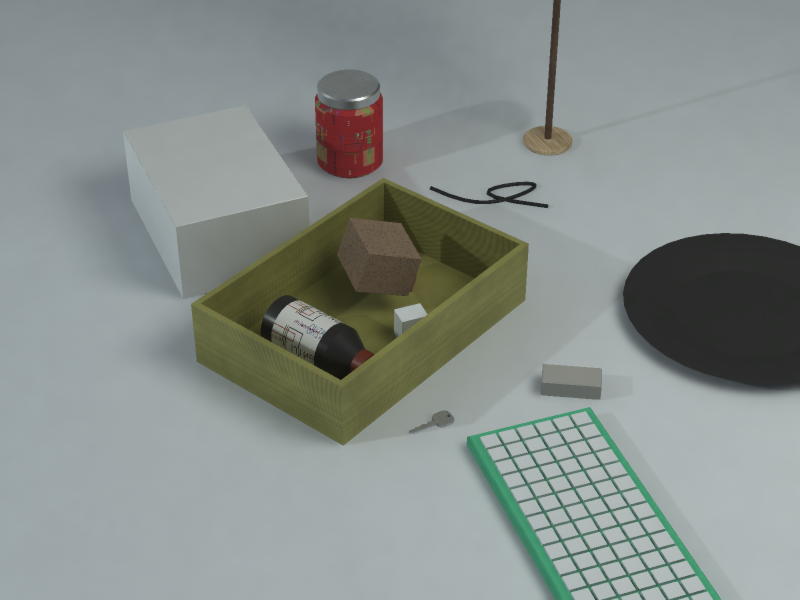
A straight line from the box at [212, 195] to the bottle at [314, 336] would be 23 cm long.
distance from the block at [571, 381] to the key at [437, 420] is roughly 14 cm
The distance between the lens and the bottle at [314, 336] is 157 cm.
